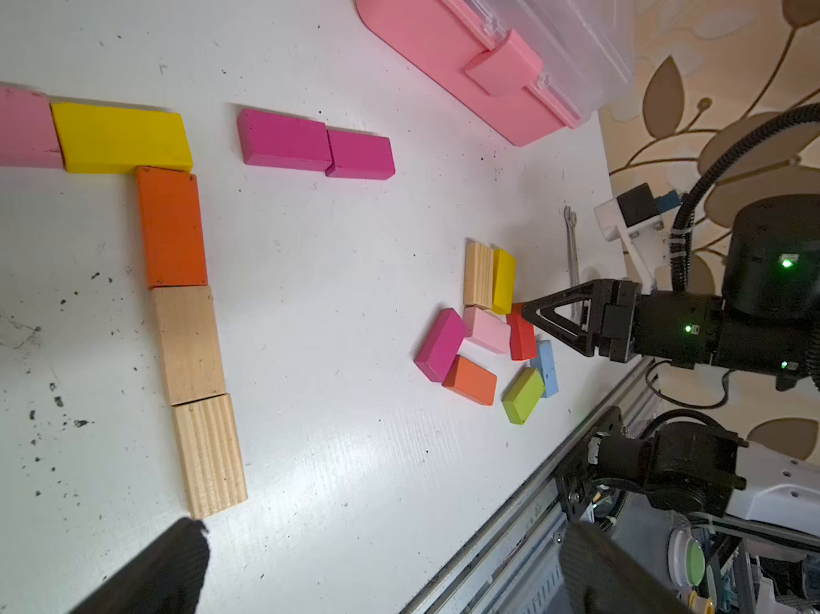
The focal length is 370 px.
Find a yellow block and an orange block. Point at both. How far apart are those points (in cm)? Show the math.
Yellow block: pixel (123, 137), depth ~ 19.1 cm
Orange block: pixel (172, 225), depth ~ 20.2 cm
Offset across the image ~ 4.4 cm
Depth offset = 20.2 - 19.1 = 1.1 cm
Distance = sqrt(offset across the image**2 + depth offset**2) = sqrt(4.4**2 + 1.1**2) = 4.5 cm
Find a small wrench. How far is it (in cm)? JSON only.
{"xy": [572, 253], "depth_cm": 50.9}
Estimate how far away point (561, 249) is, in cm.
49.6
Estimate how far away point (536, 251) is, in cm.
45.9
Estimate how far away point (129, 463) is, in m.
0.194
